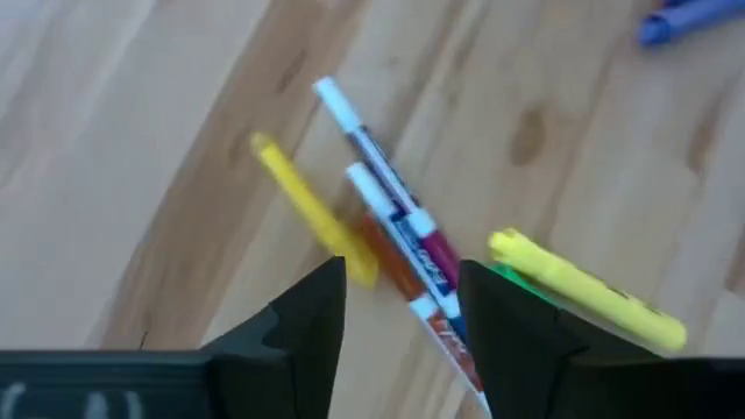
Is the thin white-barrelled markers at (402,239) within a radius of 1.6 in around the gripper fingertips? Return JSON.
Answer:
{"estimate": false}
